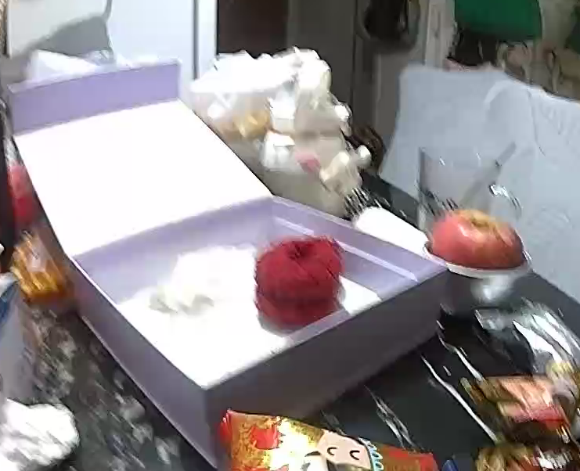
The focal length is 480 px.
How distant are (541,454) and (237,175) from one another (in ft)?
1.341

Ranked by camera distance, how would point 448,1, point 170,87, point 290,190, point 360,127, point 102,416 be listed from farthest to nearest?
1. point 360,127
2. point 448,1
3. point 170,87
4. point 290,190
5. point 102,416

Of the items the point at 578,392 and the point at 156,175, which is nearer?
the point at 578,392

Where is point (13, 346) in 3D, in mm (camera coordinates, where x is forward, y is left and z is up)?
(293, 197, -67)

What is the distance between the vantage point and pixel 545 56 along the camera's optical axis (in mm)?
2180

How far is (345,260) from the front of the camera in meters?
0.446

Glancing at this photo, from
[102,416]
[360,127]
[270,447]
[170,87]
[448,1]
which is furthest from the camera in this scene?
[360,127]

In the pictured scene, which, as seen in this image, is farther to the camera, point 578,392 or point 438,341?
point 438,341

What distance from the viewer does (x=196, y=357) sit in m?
0.341

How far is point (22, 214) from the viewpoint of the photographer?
1.549 feet

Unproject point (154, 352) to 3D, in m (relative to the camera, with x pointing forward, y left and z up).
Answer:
(0.266, 0.080, -0.065)

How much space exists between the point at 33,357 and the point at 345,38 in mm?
3353

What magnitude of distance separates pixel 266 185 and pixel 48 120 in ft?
0.909

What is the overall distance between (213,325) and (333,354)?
0.126m

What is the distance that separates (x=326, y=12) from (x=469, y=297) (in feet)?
11.598

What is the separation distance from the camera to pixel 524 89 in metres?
0.649

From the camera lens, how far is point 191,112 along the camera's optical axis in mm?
601

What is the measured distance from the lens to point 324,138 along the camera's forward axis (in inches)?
20.77

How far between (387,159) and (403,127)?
0.298 ft

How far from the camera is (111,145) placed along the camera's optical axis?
0.509m

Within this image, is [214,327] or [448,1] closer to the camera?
[214,327]

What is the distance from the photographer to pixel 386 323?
322 mm

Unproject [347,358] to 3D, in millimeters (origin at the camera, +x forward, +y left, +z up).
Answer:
(303, -37, -80)
